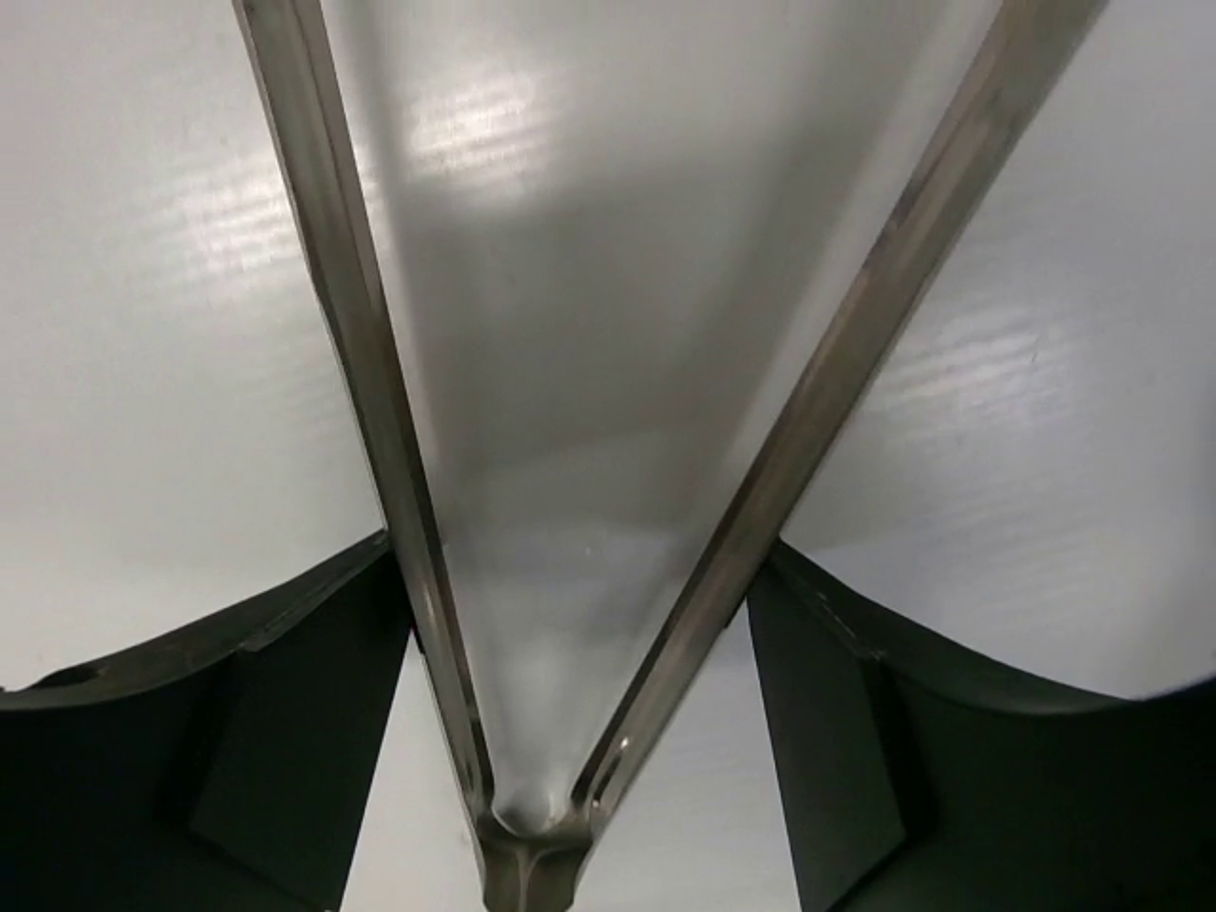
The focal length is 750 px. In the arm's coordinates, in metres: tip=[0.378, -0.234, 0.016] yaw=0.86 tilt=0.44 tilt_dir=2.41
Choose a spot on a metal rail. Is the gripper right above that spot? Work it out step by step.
Metal rail: at (529, 873)
Where the gripper would land: (577, 543)
Gap right in the picture ≈ -0.013 m
Gap up in the picture ≈ -0.097 m
Picture right, in the arm's axes = (cos(yaw), sin(yaw)) = (cos(0.86), sin(0.86)) = (0.652, 0.758)
Picture up, in the arm's axes = (-sin(yaw), cos(yaw)) = (-0.758, 0.652)
Move = gap right × picture right + gap up × picture up = -0.013 × (0.652, 0.758) + (-0.097) × (-0.758, 0.652) = (0.065, -0.073) m
New position = tip + move = (0.378, -0.234) + (0.065, -0.073) = (0.443, -0.307) m
Distance to move = √(0.065² + (-0.073)²) = 0.098 m
Lined up (within 0.02 m)? 0.098 ≥ 0.02, so no
